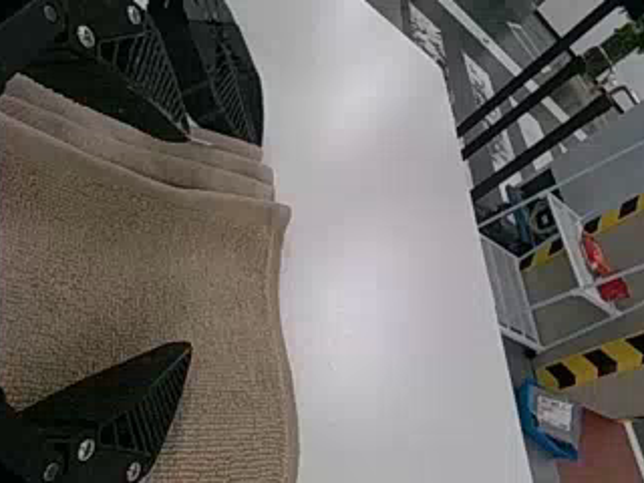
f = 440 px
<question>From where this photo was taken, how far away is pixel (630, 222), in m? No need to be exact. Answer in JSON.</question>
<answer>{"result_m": 1.91}</answer>
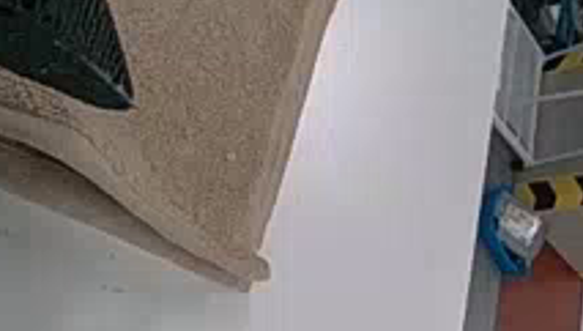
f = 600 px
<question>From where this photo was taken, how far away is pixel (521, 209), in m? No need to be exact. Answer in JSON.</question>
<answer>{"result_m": 2.11}</answer>
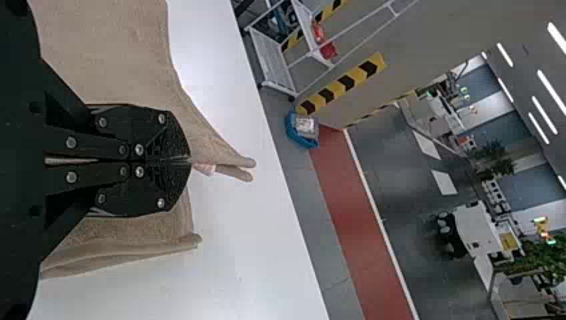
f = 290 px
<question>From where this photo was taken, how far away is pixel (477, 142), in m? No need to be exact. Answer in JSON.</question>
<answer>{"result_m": 12.07}</answer>
